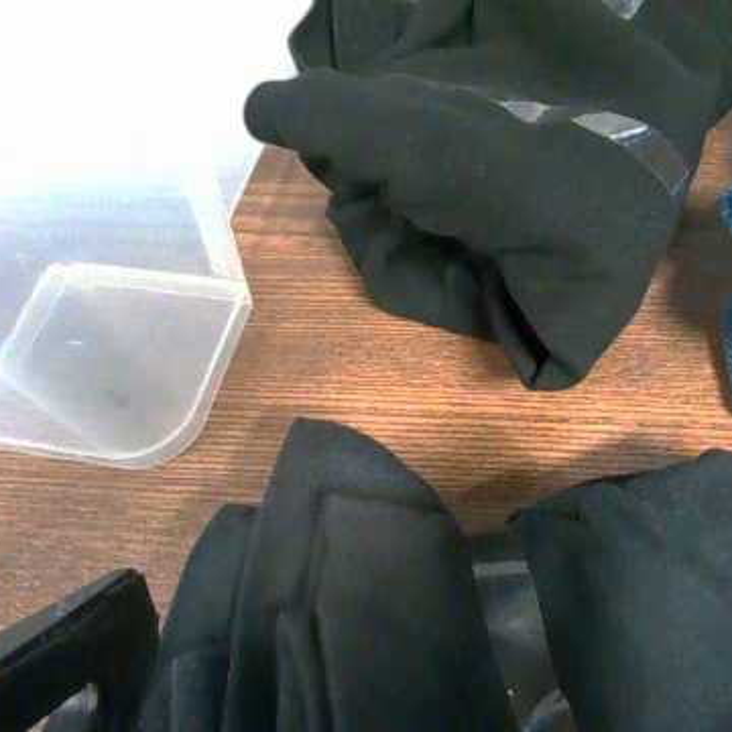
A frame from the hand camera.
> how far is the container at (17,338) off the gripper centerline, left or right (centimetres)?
left 15.7cm
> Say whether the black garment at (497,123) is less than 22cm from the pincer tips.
yep
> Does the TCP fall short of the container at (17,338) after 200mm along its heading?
nope
